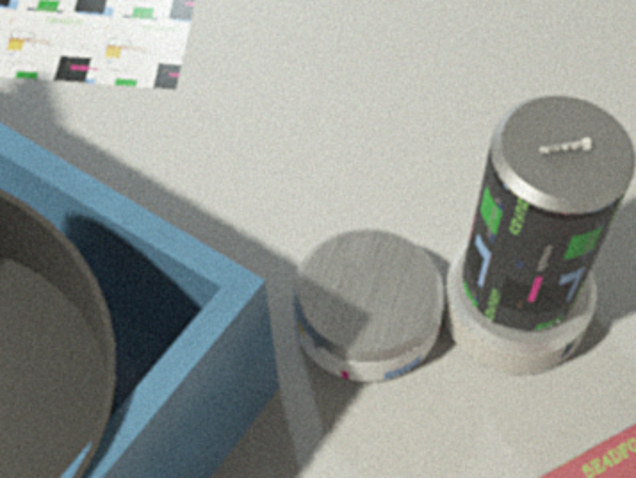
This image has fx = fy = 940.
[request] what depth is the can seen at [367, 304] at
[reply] That's 515 mm.
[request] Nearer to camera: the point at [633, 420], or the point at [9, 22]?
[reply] The point at [633, 420] is closer.
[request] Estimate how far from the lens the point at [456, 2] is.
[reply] Somewhere near 686 mm.
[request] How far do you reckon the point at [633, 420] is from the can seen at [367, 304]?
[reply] 164 mm
